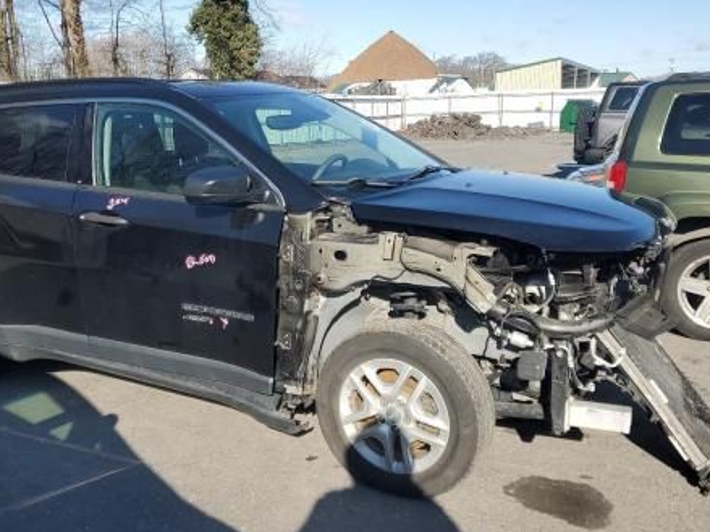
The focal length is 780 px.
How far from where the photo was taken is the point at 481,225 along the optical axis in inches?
136

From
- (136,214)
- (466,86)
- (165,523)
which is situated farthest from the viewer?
(466,86)

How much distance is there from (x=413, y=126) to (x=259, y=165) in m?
31.4

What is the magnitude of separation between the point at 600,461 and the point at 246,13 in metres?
21.4

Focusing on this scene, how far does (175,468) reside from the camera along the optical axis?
3.95 m

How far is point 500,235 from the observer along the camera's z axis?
11.2 feet

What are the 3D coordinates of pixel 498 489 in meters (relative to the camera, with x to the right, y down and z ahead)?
(0.70, 1.09, 3.85)

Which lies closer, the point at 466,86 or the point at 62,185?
the point at 62,185

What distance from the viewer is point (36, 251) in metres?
4.38

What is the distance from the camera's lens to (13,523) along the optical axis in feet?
11.3

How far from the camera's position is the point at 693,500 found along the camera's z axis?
380 cm

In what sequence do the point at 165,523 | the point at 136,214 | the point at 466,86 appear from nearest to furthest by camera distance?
1. the point at 165,523
2. the point at 136,214
3. the point at 466,86

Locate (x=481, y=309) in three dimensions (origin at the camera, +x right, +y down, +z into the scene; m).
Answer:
(0.56, 0.19, 3.51)

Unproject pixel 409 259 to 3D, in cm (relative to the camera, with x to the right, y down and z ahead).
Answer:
(25, -3, 357)

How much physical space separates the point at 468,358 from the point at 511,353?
30 cm

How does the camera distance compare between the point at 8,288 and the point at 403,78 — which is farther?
the point at 403,78

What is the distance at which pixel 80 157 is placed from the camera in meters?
4.32

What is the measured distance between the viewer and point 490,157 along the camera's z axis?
77.0 ft

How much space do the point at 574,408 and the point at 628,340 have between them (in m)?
0.48

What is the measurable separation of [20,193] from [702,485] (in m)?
3.94

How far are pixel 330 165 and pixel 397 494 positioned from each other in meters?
1.75

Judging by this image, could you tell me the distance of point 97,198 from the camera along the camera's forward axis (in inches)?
165

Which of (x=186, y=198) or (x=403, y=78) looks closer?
(x=186, y=198)
